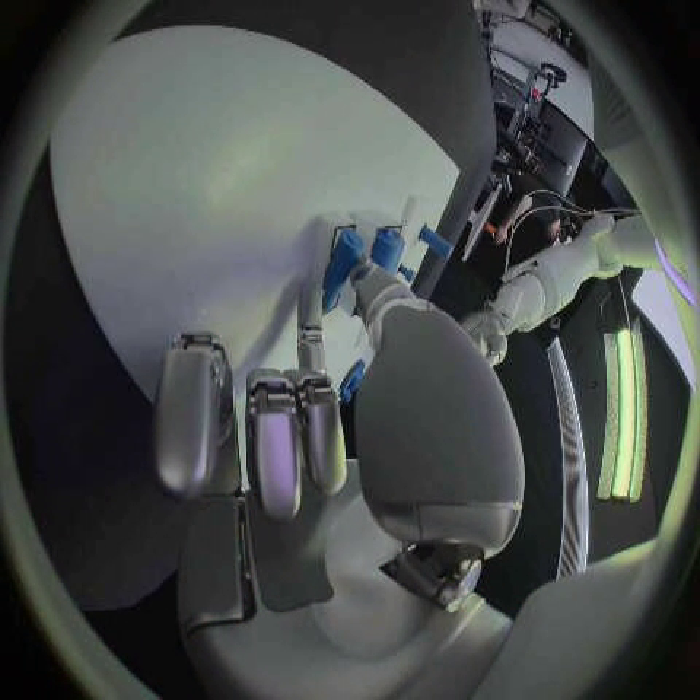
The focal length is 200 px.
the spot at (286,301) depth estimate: 12.5 centimeters.
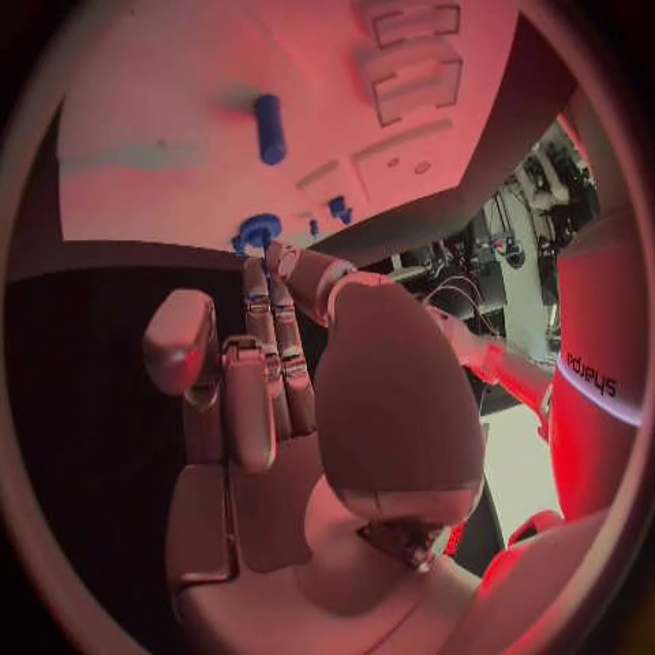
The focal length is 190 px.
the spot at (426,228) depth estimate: 45.2 centimeters.
